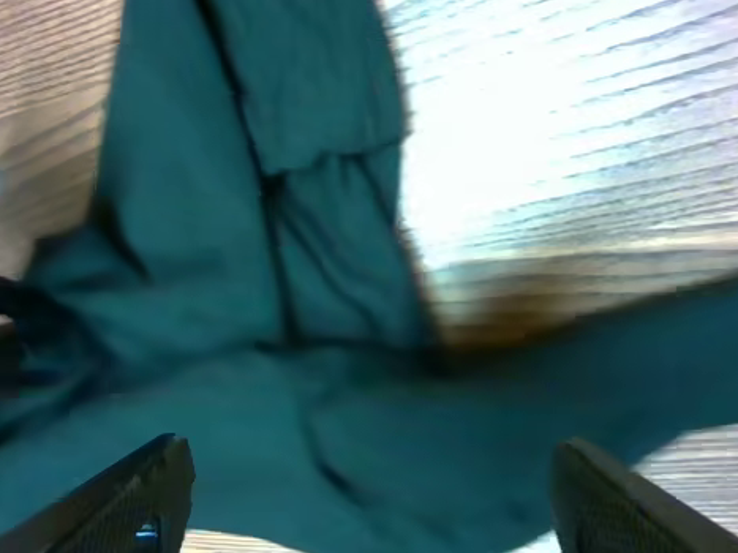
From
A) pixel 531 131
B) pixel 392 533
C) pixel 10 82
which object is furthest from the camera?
pixel 10 82

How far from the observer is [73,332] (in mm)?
289

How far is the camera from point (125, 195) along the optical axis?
0.28 meters

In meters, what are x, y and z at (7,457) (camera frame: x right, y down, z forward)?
(-0.214, 0.107, 0.300)

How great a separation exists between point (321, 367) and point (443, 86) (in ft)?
0.49

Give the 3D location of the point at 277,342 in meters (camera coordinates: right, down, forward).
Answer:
(-0.049, 0.035, 0.273)

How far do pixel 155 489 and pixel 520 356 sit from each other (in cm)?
19.3

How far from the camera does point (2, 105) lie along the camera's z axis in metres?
0.31

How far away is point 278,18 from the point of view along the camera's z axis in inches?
9.70

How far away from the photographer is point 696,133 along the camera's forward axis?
0.692 ft

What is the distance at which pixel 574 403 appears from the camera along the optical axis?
0.750ft

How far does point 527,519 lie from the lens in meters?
0.25

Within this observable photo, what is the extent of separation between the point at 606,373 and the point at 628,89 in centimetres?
12.2

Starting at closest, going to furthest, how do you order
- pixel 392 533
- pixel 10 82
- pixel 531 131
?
pixel 531 131, pixel 392 533, pixel 10 82

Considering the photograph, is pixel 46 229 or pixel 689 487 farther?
pixel 46 229

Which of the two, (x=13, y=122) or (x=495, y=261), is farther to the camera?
(x=13, y=122)

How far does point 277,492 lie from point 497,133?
0.22m

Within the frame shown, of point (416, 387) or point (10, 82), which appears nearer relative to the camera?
point (416, 387)

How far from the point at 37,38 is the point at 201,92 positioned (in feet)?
0.39

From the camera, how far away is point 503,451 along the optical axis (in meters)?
0.24

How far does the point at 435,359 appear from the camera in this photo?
0.26 m

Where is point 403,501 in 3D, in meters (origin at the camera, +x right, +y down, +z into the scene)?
(0.018, 0.116, 0.264)
